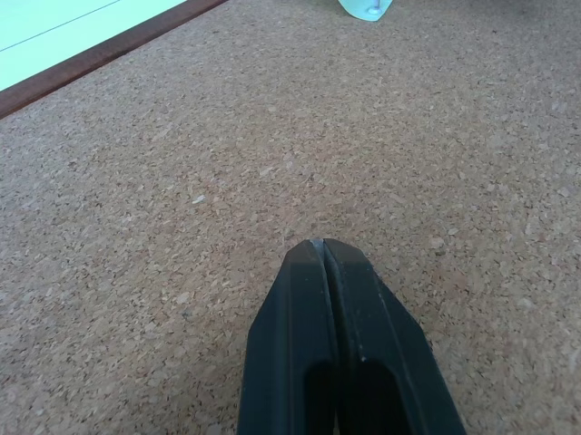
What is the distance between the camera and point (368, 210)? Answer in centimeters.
Point (368, 210) appears at a camera distance of 11.7 centimeters.
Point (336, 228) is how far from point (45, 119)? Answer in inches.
In the real scene, point (45, 119) and point (336, 228) are separated by 5.4 inches, point to point.
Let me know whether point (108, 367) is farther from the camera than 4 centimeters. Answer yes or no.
Yes
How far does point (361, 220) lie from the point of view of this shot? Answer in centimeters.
The distance between the lens and point (361, 220) is 11.5 centimeters.
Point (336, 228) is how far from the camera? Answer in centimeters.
From the lens, point (336, 228) is about 11.4 centimeters away.
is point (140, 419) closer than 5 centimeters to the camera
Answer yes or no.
No
